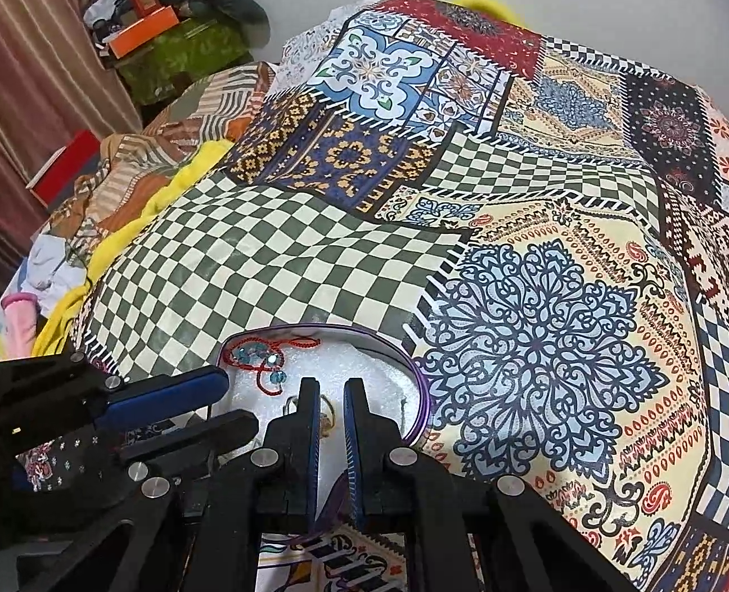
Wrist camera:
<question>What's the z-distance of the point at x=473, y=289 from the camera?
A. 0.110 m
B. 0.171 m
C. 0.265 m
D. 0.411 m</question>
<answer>B. 0.171 m</answer>
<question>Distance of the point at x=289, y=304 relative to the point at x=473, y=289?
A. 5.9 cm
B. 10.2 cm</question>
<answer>B. 10.2 cm</answer>
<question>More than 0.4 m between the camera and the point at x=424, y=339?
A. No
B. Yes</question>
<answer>A. No</answer>
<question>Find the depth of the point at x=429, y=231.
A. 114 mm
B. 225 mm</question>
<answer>B. 225 mm</answer>
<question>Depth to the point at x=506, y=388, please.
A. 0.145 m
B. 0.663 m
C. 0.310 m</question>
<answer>A. 0.145 m</answer>
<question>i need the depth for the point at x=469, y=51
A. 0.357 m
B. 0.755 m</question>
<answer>A. 0.357 m</answer>
